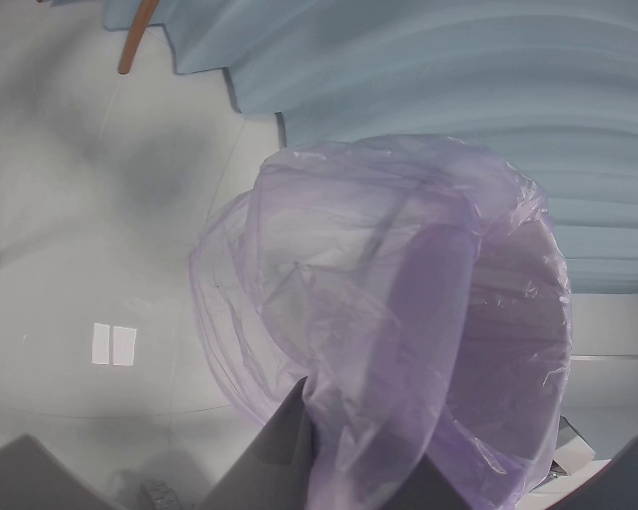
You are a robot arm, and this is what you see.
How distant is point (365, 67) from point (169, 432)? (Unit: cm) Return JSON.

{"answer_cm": 88.2}

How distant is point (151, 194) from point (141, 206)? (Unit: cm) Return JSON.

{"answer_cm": 3.1}

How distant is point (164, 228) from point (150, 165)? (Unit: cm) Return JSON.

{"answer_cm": 12.9}

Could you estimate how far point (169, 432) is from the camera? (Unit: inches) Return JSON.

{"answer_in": 14.1}

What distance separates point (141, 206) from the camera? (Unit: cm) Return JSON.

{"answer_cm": 35.7}

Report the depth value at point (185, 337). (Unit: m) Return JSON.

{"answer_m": 0.424}

